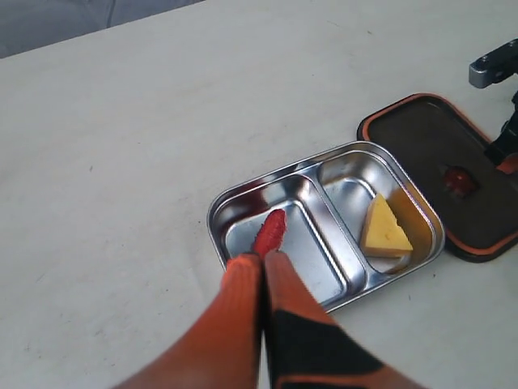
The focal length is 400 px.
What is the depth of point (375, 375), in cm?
6.1
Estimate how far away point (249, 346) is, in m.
0.07
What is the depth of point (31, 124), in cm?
52.1
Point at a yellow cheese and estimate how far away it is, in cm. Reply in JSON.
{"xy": [384, 239], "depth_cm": 42.2}
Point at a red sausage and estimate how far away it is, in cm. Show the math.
Pixel: (269, 239)
Edge pixels: (261, 228), (282, 239)
Apparent span = √((282 − 261)² + (239 − 228)²) = 24 px
True span ≈ 2.5 cm
Distance = focal length × true span / apparent span = 400 × 2.5 / 24 = 41.7 cm
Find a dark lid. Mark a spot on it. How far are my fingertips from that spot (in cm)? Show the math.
Where the fingertips would meet: at (263, 282), depth ≈ 12.0 cm
Dark lid: at (439, 147), depth ≈ 52.3 cm
Ahead = object depth − fingertip depth = 52.3 − 12.0 = 40.3 cm
Right of the fingertips ≈ 23.6 cm
Down from the fingertips ≈ -6.9 cm
Straight-line distance = √(ahead² + right² + down²) = √(40.3² + 23.6² + (-6.9)²) = 47.2 cm
